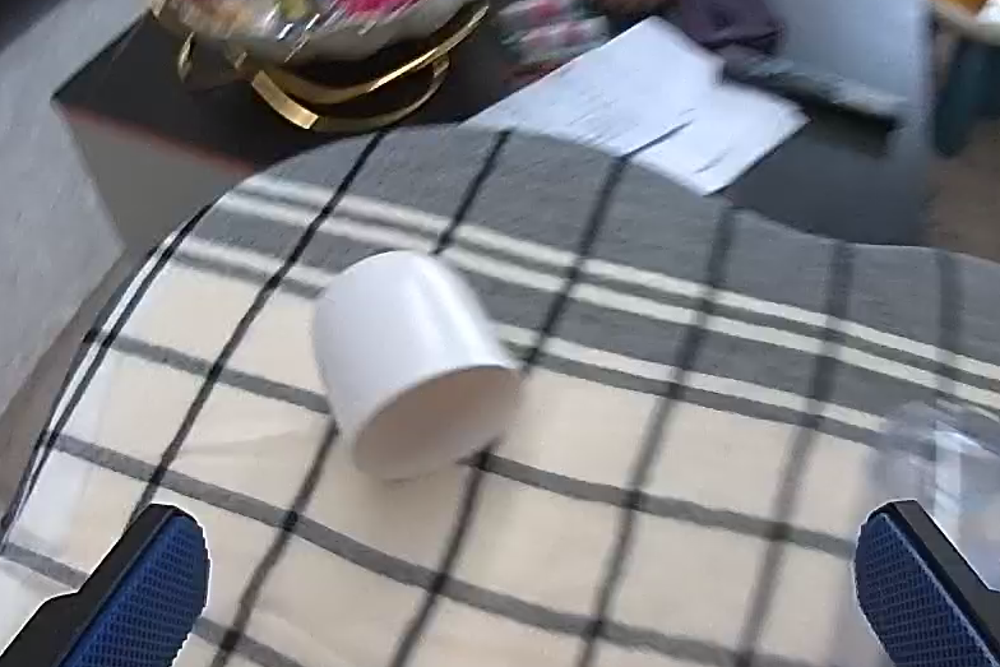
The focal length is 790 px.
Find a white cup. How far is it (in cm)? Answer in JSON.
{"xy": [416, 374], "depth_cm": 24.8}
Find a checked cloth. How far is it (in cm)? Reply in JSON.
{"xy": [635, 569], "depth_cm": 27.7}
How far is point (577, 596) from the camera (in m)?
0.270
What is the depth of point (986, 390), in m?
0.325
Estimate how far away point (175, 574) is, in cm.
9.5
